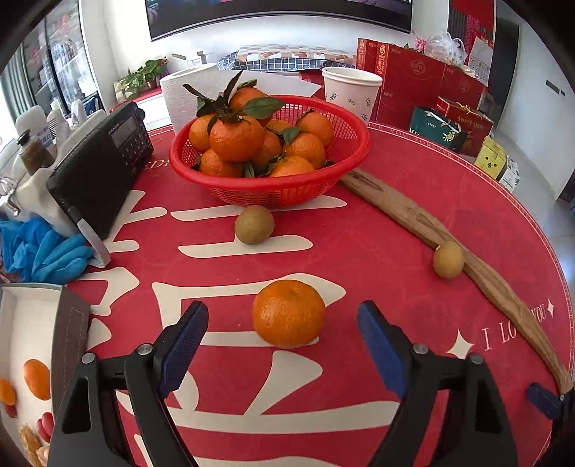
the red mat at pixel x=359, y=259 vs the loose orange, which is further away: the red mat
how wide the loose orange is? 1.4 in
